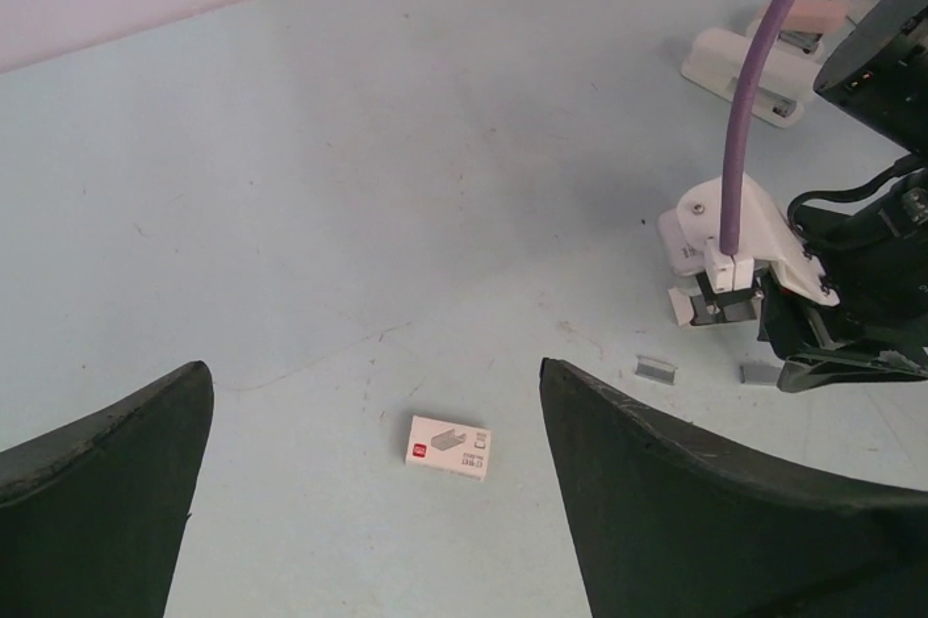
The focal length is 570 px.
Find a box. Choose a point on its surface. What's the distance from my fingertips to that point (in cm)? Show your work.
Where the fingertips would meet: at (375, 371), depth: about 14.9 cm
Box: at (450, 447), depth: about 37.9 cm
Ahead = object depth - fingertip depth = 37.9 - 14.9 = 23.0 cm
Right of the fingertips: about 4.8 cm
Down from the fingertips: about 7.8 cm
Distance = sqrt(ahead^2 + right^2 + down^2) = sqrt(23.0^2 + 4.8^2 + 7.8^2) = 24.8 cm
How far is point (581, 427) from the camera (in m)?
0.119
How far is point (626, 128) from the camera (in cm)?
48.8
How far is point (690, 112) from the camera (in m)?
0.490
